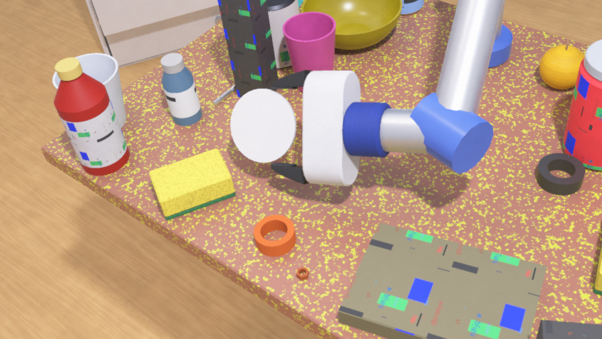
Q1. Now find how far the bottle at [89, 120] is from the coaster at [263, 125].
A1. approximately 8.7 in

Q2. Give me the range from the camera to the coaster at [263, 125].
A2. approximately 33.2 in

Q3. When you look at this photo, can you tell me which of the two, the point at [402, 324] or the bottle at [89, 120], is positioned farther away from the camera that took it?
A3. the bottle at [89, 120]

Q4. Please determine how far apart the point at [580, 69] and the sponge at [192, 183] are.
A4. approximately 18.8 in

